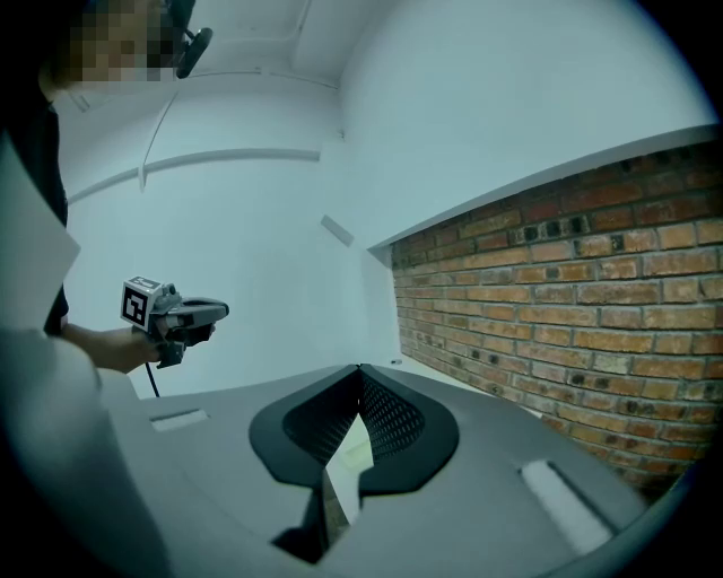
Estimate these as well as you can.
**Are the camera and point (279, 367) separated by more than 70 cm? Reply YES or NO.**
YES

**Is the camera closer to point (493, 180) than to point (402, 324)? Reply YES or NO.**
YES

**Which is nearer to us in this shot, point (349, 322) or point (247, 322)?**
Point (247, 322)

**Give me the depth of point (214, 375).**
Approx. 73.7 cm

